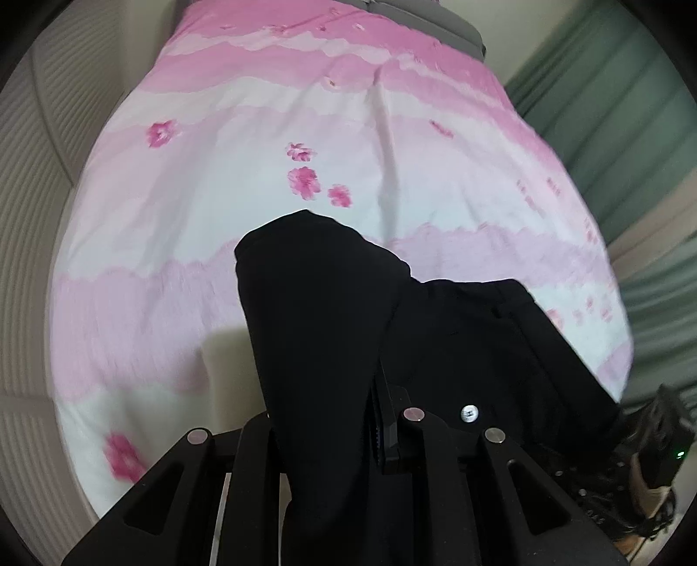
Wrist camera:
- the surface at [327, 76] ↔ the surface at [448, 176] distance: 13.3 inches
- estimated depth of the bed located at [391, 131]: 15.8 inches
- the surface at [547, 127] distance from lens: 49.6 inches
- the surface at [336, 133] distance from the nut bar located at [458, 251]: not visible
